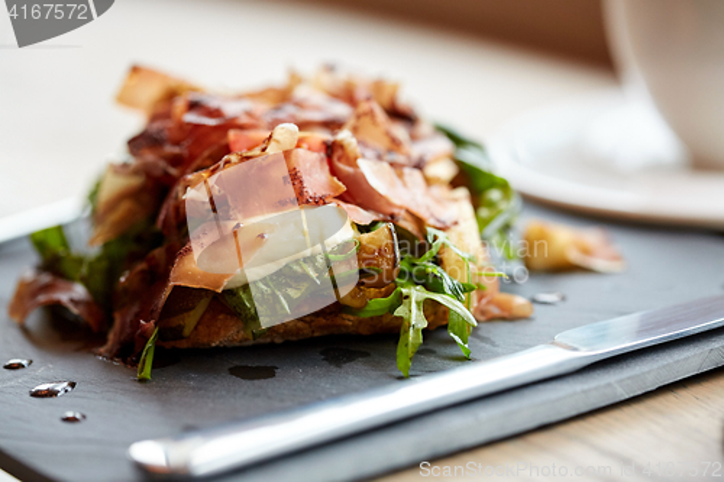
| width (the green lettuce leaf at (420,323)) | 0.018 m. |
| the sauce droplet at (341,355) maximum length | 0.012 m. |
| camera depth of the green lettuce leaf at (420,323) | 0.253 m. |
